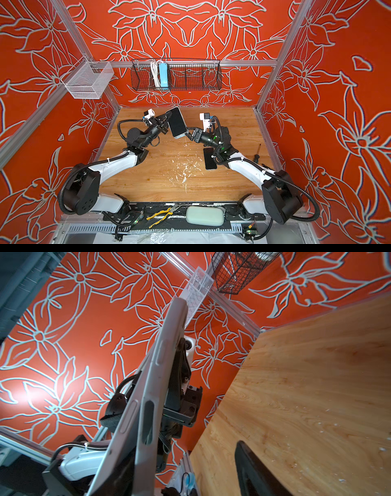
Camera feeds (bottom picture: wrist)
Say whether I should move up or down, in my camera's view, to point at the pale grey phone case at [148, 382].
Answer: Up.
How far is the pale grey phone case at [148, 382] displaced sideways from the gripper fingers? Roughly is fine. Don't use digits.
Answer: Left: one inch.
